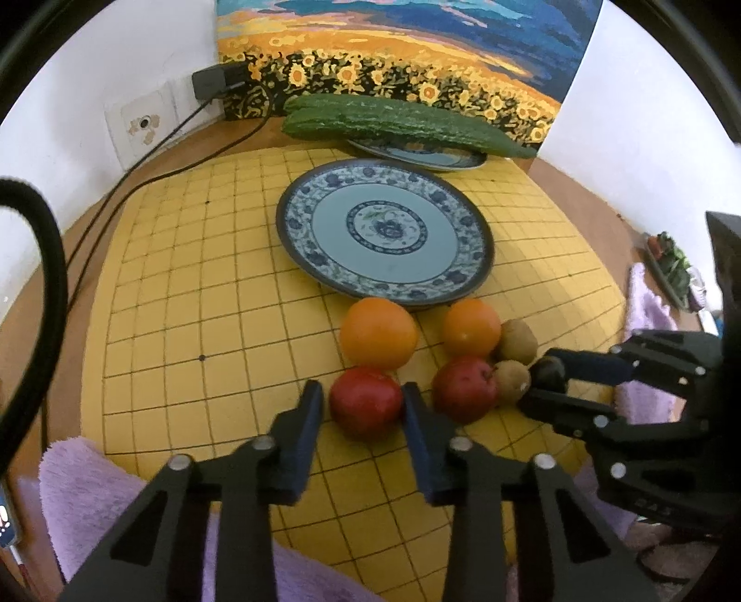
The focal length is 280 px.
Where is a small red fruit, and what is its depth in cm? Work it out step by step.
Position in the image: (366, 400)
Edges: (339, 376), (390, 427)
Size in the image = √((390 - 339)² + (427 - 376)²) = 72 px
Real size ≈ 2.8 cm
Distance from the camera = focal length · real size / size in the image = 280 · 2.8 / 72 = 10.9 cm
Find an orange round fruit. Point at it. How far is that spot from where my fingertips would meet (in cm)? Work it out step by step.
Where the fingertips would meet: pixel (357, 389), depth ≈ 13.1 cm
Orange round fruit: pixel (379, 335), depth ≈ 11.6 cm
Forward = object depth - fingertip depth = 11.6 - 13.1 = -1.5 cm
Right of the fingertips ≈ 0.9 cm
Down from the fingertips ≈ -2.7 cm
Straight-line distance = √(forward² + right² + down²) = √((-1.5)² + 0.9² + (-2.7)²) = 3.2 cm
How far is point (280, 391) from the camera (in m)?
0.127
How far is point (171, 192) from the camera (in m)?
0.197
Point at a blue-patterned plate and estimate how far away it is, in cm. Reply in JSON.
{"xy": [371, 226], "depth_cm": 18.5}
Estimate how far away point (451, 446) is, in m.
0.075
